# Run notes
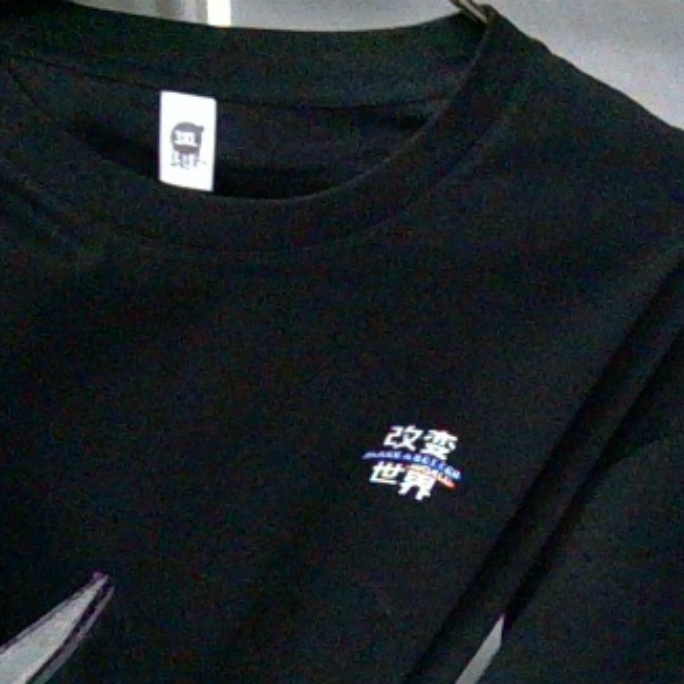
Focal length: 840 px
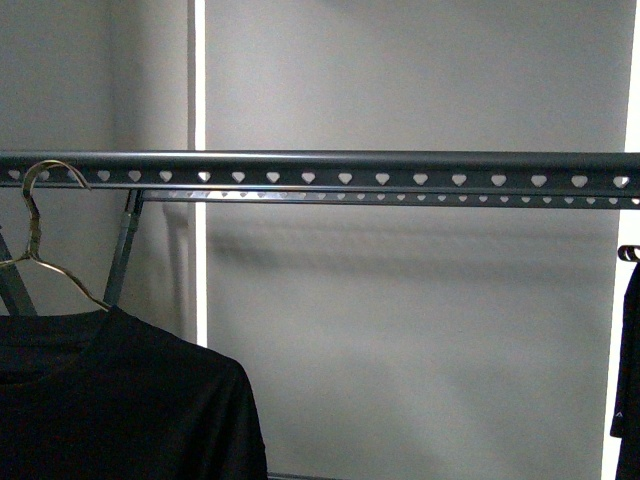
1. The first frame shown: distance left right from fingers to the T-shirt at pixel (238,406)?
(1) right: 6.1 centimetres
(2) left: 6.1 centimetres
2
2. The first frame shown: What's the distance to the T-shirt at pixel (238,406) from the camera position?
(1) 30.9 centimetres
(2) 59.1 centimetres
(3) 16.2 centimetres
1
